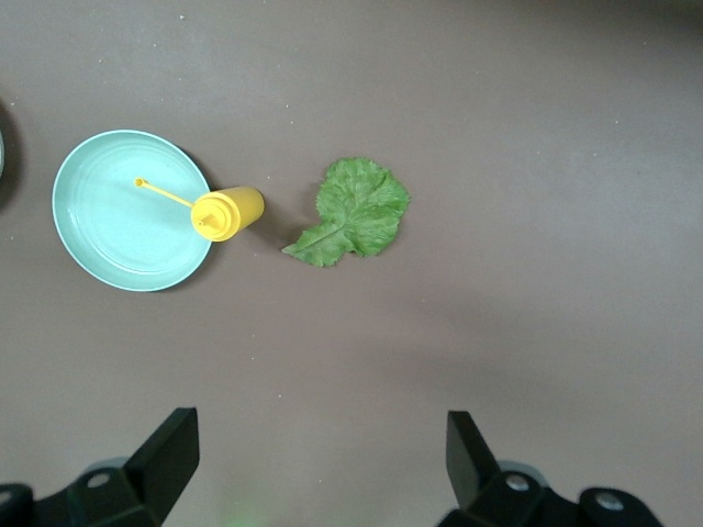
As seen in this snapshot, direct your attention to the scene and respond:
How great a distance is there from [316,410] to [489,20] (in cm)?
55.3

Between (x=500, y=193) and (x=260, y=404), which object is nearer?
(x=500, y=193)

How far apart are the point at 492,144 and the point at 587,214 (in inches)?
6.21

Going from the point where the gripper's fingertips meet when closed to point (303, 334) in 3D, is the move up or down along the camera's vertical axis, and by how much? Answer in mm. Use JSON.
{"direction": "down", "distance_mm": 35}

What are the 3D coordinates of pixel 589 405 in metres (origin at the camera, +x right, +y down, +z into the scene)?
(0.342, 0.204, 0.614)

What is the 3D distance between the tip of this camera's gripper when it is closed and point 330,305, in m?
0.41

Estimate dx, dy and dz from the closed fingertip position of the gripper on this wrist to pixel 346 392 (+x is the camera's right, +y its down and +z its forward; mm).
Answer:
(0, 121, 439)

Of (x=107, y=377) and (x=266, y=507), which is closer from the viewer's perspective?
(x=107, y=377)

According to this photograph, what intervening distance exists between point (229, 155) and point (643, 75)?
0.52 meters

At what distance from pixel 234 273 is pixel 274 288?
55 millimetres

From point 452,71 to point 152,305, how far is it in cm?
49.0

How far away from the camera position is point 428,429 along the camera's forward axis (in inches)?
24.33

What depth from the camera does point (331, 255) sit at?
0.56 metres

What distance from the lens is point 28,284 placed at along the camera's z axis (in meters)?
0.56

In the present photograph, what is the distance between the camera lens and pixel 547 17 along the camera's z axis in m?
0.50

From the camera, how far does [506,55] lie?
508 mm

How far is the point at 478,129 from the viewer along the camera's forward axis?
52.6 centimetres

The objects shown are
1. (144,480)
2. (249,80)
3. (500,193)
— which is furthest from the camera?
(500,193)

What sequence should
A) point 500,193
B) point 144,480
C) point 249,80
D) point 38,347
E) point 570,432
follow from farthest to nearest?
point 570,432
point 38,347
point 500,193
point 249,80
point 144,480

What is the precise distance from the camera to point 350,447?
62.3 cm

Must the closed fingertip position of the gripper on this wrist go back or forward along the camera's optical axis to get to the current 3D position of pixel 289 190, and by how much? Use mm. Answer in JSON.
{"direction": "forward", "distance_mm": 377}

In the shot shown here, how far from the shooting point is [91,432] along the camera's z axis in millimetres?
613

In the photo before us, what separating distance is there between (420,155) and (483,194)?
0.318 ft

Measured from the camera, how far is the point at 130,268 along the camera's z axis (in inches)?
21.57

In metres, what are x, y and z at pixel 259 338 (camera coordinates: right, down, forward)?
(-0.130, 0.101, 0.584)

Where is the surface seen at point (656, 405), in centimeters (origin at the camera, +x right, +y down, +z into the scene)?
(44.1, 20.5, 61.6)

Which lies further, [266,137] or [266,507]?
[266,507]
